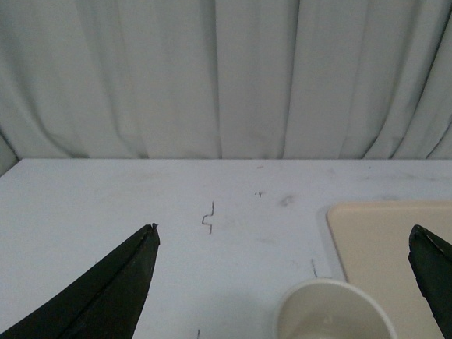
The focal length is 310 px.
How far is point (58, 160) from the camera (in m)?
0.613
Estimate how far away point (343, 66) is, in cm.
49.2
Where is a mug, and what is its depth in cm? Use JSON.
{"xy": [332, 312], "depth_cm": 29.4}
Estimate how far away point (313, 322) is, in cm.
30.4
